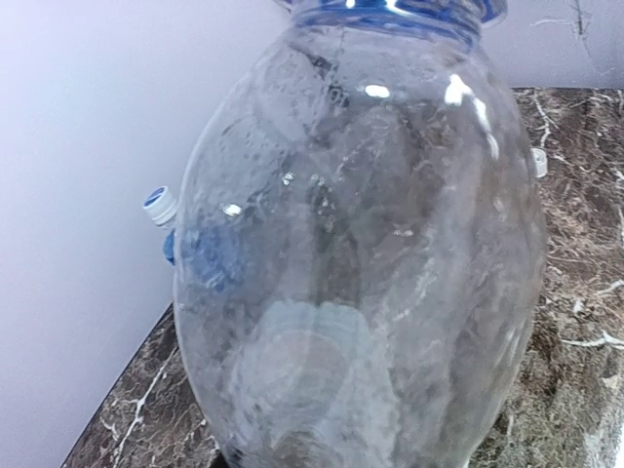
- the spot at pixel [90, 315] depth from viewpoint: 44.2 centimetres
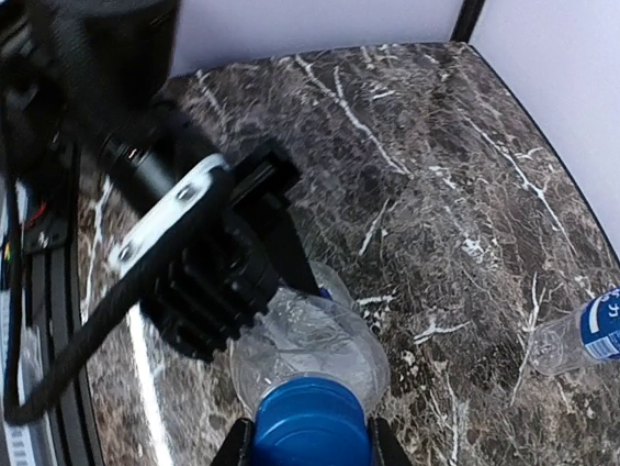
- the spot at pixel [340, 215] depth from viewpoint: 43.3 centimetres
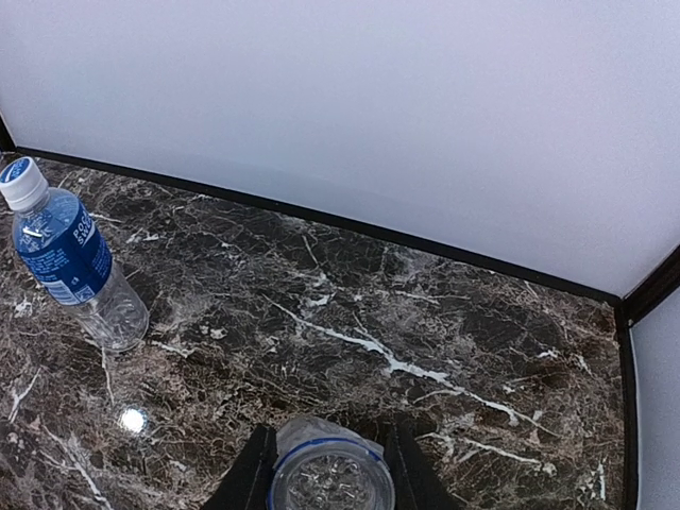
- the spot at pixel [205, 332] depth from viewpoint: 33.6 centimetres
